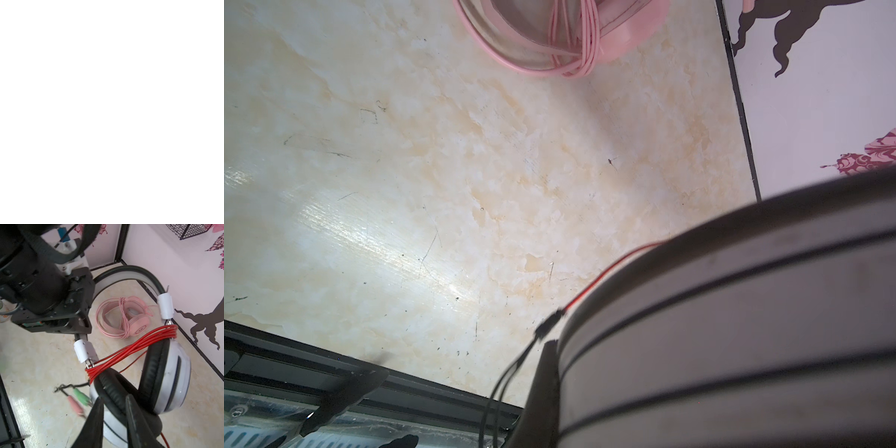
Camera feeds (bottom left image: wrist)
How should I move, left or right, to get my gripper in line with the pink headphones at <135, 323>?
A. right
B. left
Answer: A. right
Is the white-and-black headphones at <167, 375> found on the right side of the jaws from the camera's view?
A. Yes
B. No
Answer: A. Yes
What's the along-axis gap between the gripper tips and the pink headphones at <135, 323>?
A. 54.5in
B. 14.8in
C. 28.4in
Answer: B. 14.8in
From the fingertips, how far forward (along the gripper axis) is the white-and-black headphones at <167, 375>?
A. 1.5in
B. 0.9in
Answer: A. 1.5in
